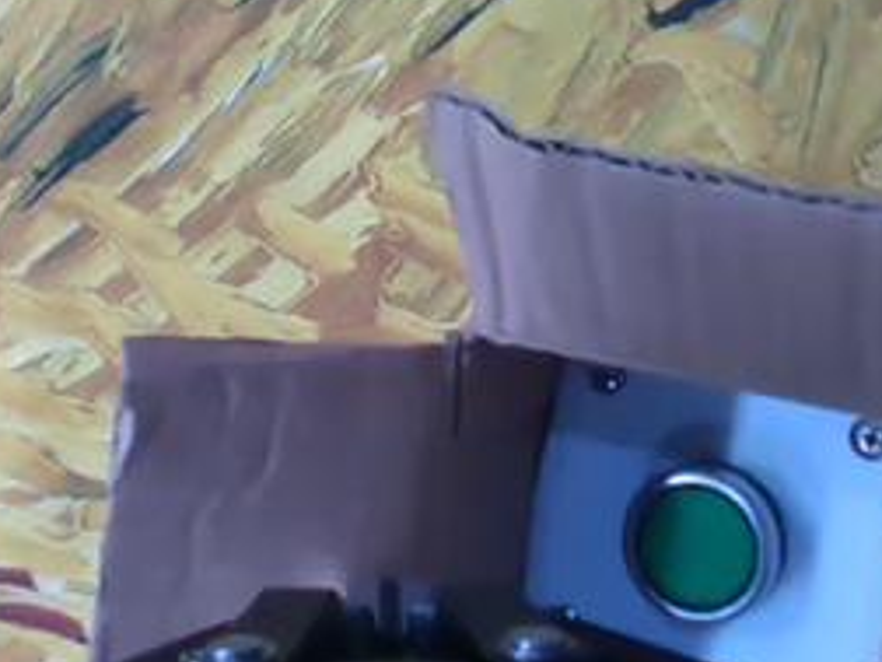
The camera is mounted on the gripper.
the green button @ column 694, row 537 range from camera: 303 mm
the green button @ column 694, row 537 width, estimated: 23 mm
